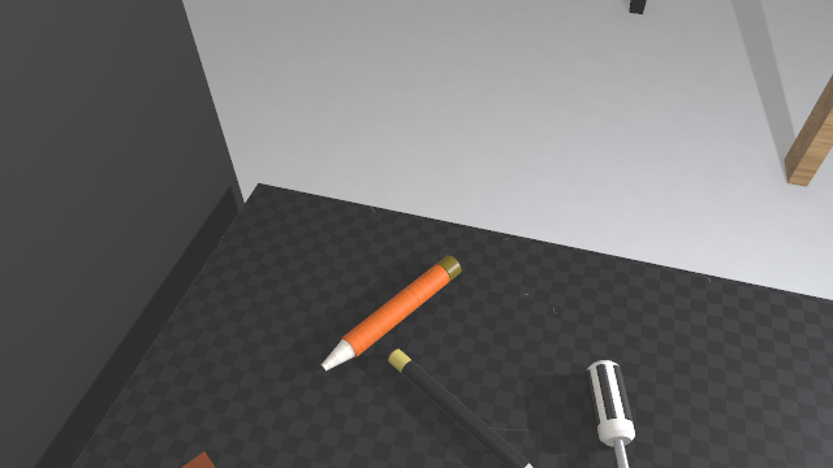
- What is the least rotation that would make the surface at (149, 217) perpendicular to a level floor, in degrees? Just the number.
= 0
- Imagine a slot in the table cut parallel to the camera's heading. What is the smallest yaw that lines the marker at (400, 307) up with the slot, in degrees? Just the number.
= 46
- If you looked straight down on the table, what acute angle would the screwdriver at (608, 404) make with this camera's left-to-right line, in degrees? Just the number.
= 90
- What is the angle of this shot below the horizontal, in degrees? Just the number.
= 48
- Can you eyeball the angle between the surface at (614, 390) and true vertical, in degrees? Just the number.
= 82
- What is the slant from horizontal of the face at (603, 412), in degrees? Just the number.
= 51
